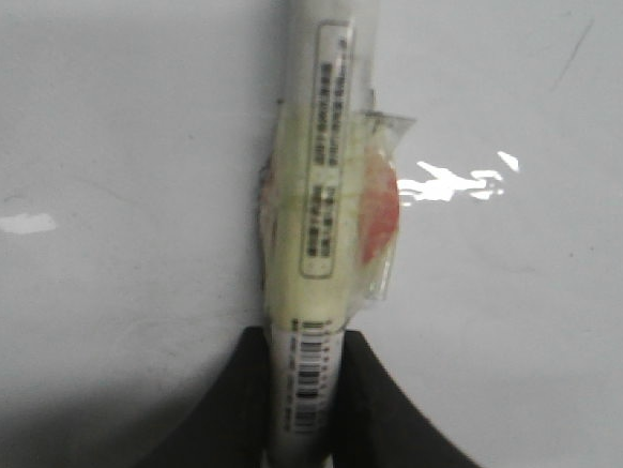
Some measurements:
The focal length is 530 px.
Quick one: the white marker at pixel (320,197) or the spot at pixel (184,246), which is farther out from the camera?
The more distant is the spot at pixel (184,246).
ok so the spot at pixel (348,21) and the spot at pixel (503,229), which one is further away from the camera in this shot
It's the spot at pixel (503,229).
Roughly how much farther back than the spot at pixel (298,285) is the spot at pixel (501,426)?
3.8 centimeters more distance.
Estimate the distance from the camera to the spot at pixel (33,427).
Its depth is about 12.1 centimeters.
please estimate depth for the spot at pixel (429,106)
Approximately 11.3 centimeters.
